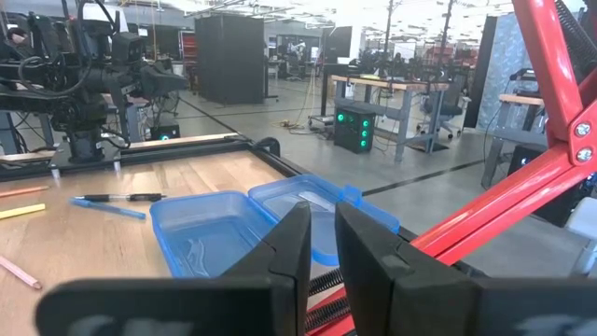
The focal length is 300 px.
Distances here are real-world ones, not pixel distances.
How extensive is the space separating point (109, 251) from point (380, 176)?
2716 millimetres

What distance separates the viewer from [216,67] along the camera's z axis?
16.042 feet

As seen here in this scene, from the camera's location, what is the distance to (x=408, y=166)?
3213mm

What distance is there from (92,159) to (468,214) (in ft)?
2.35

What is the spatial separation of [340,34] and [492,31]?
196.7 cm

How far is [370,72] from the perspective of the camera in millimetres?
3577

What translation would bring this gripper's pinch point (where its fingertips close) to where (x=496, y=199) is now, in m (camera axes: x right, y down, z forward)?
(0.099, -0.001, 0.057)

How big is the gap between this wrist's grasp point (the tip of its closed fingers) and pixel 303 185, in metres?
0.45

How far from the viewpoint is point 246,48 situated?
16.015 ft

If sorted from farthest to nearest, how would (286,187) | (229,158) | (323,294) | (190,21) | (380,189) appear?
(190,21)
(380,189)
(229,158)
(286,187)
(323,294)

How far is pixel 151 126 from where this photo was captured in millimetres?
2668

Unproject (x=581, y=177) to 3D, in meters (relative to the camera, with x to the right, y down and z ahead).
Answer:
(0.151, 0.005, 0.160)

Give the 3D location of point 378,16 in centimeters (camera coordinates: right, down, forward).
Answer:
(109.5, -205.8, 409.2)

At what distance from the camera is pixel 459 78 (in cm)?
394.6

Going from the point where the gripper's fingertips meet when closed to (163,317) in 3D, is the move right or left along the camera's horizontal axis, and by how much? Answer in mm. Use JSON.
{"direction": "left", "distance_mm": 26}

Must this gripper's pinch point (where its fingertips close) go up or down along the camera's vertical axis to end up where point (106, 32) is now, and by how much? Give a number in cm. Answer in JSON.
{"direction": "up", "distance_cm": 26.8}

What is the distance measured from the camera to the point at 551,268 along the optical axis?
66.97 inches

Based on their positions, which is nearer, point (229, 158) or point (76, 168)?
point (76, 168)

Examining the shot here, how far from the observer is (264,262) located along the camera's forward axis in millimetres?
62

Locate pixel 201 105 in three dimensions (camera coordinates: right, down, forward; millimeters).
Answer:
(-1556, -1003, 4888)

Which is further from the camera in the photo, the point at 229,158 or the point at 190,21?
the point at 190,21

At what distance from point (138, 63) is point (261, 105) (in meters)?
4.69

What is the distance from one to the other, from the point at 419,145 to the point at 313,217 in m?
3.67

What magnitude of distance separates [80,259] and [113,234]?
0.178 feet

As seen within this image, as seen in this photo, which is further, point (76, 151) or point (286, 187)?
point (76, 151)

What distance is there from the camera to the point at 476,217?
0.17 meters

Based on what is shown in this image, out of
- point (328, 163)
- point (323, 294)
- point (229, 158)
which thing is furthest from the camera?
point (328, 163)
